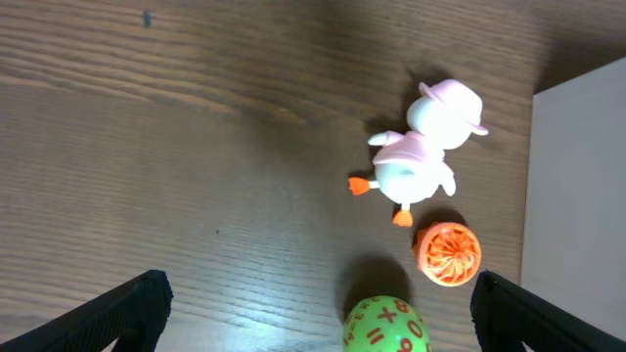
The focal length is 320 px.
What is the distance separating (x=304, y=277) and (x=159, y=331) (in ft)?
0.618

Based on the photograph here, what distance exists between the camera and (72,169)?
0.267m

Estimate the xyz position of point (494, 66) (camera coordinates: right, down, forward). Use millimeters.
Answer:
(168, -104, 295)

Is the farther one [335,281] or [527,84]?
[527,84]

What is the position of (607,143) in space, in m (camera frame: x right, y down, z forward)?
(0.200, -0.023, 0.215)

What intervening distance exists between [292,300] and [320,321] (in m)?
0.030

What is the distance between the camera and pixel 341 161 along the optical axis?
11.08 inches

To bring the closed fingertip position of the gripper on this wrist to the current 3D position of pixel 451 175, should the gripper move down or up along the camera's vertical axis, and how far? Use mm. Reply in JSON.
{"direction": "up", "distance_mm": 34}

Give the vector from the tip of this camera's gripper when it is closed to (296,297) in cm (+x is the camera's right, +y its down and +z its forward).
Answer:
(-1.5, 7.1, 17.8)

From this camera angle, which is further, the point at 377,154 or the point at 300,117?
the point at 300,117

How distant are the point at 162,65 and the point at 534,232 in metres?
0.354

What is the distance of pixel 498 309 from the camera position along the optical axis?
7.7cm

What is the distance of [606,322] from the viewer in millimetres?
201

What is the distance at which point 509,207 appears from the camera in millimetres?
289

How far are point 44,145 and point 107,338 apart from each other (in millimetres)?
273

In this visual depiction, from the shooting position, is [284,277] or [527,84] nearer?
[284,277]

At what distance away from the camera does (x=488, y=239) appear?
286mm

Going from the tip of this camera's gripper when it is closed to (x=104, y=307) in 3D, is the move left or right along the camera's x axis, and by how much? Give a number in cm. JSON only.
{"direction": "left", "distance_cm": 4.8}

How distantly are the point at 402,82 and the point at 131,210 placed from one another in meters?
0.263

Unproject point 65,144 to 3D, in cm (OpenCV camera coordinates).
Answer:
(-21.3, -2.7, 26.8)

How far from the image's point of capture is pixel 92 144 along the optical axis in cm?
26.9

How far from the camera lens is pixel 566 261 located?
236 millimetres

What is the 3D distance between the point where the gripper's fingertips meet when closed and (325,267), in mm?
186

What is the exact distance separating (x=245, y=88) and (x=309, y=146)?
3.01 inches

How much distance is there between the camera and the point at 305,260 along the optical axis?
10.82 inches
